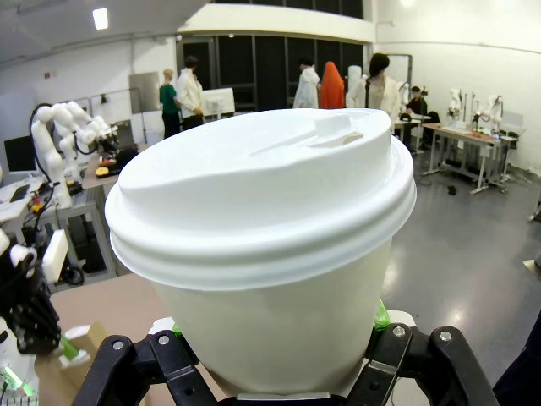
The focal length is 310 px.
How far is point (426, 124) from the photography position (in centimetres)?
422.3

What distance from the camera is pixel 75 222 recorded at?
2.477m

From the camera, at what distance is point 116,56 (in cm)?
497.4

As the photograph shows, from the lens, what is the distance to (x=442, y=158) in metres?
4.700

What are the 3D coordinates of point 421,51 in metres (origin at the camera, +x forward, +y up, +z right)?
(5.582, 3.503, 3.322)

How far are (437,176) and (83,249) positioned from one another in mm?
4860

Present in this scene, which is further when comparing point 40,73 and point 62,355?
point 40,73

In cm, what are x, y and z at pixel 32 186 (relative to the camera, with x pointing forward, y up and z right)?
(217.6, 21.4, -214.0)

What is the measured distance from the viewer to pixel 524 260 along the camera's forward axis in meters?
2.225

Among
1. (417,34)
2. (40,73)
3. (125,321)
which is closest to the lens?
(125,321)

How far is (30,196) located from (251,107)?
5150 mm

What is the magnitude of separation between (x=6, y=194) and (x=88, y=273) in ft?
3.790

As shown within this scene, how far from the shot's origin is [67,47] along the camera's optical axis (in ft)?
14.451

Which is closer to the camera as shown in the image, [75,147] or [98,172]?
[98,172]

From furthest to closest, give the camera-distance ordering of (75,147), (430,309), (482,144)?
1. (482,144)
2. (75,147)
3. (430,309)

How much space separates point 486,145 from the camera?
11.231 feet

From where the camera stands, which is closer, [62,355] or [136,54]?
[62,355]

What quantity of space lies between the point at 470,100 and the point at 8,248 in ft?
19.890

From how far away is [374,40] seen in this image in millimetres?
6629

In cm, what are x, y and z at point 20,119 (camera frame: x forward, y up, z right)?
(437.4, 176.2, -486.2)

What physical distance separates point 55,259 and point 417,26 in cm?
750.5

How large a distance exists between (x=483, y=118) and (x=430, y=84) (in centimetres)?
249.2

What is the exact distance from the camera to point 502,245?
2.505 m
